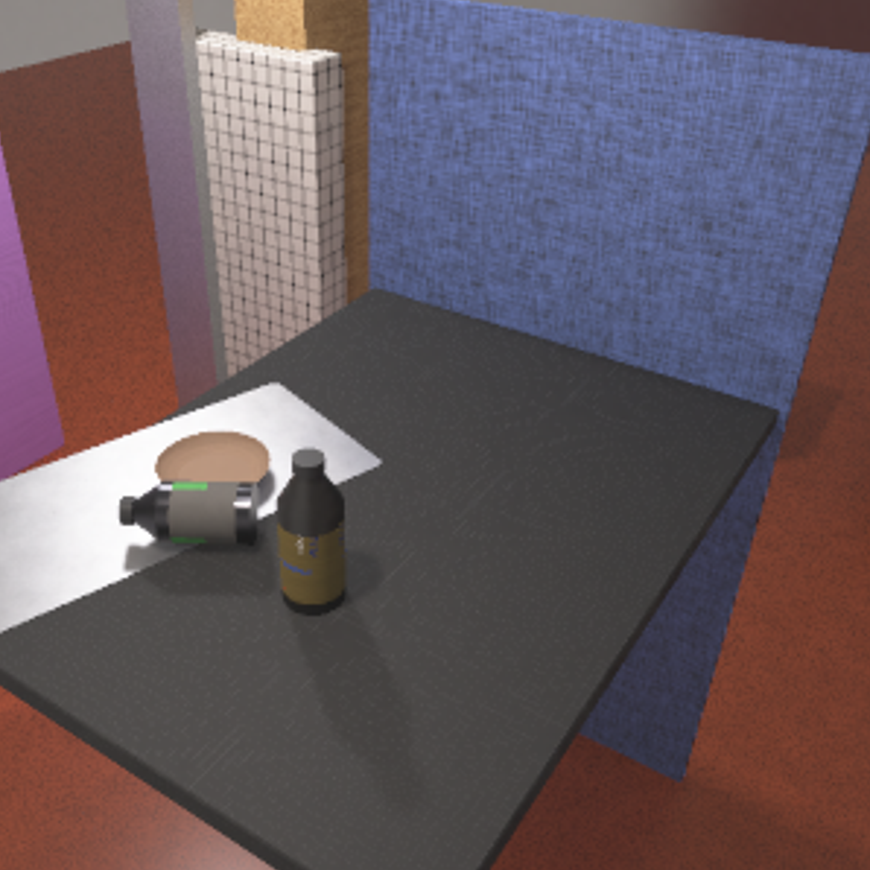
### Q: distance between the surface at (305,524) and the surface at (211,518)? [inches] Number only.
5.9

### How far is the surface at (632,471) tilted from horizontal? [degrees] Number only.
0

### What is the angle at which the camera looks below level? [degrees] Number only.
34

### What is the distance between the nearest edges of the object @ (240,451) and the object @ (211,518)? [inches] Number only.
0.5

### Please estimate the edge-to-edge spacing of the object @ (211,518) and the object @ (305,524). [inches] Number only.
2.1

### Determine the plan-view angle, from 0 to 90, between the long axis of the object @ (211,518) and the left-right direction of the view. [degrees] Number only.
1

